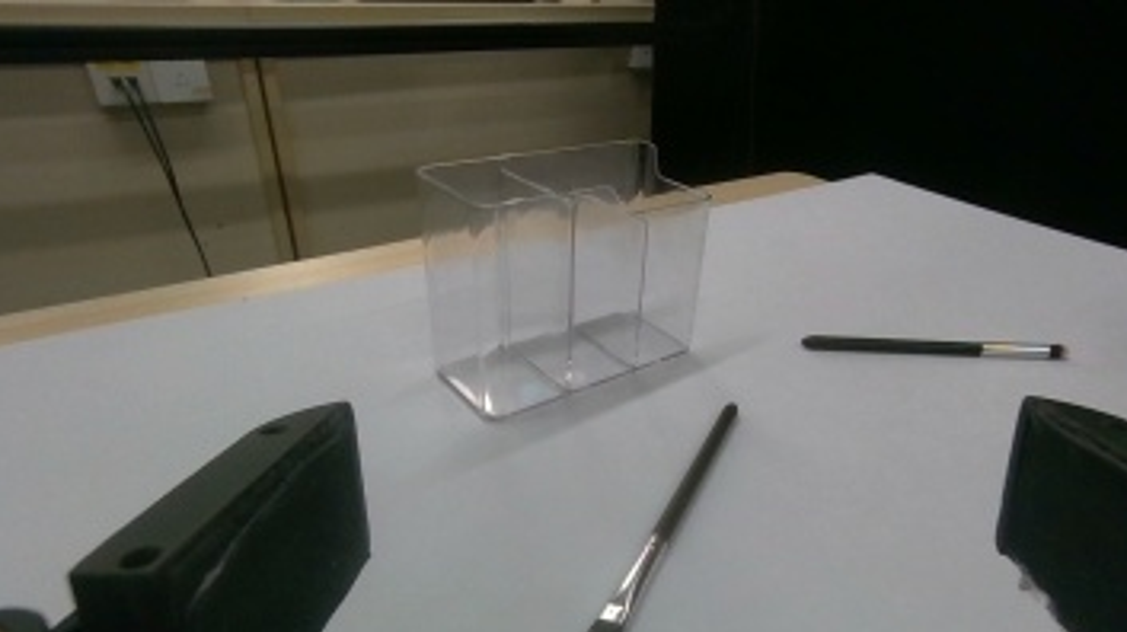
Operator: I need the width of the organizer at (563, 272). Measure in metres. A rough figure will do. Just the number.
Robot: 0.13
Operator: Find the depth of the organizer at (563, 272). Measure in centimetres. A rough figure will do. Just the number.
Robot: 30
